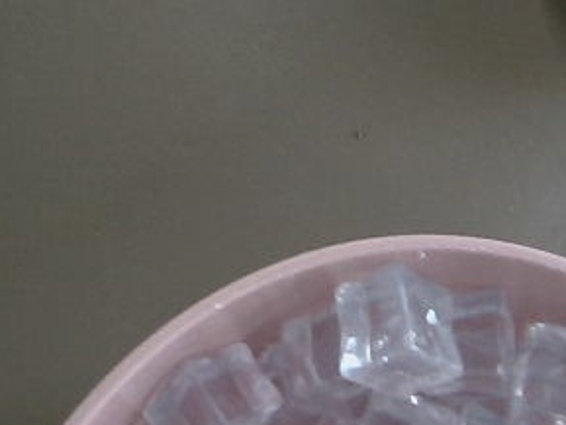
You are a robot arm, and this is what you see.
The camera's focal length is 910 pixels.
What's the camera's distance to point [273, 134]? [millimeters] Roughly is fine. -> 310
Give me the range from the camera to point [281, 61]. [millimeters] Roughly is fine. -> 317
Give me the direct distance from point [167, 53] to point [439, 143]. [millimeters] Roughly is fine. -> 100
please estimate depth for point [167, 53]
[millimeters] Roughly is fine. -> 310
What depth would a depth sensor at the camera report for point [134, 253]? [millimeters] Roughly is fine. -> 292
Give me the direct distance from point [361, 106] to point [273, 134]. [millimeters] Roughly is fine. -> 34
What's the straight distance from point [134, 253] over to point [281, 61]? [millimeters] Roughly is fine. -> 85
